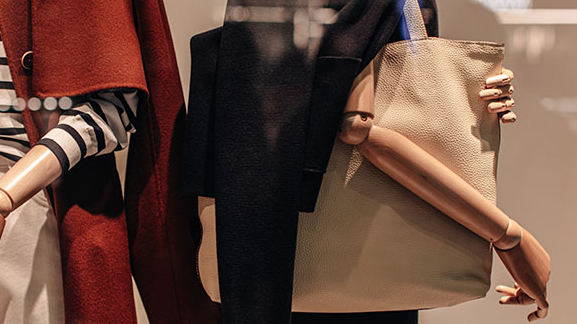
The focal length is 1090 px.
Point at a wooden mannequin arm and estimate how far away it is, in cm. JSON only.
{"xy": [432, 181], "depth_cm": 153.3}
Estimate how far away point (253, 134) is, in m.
1.562
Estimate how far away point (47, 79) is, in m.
1.582
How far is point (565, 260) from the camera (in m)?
1.922
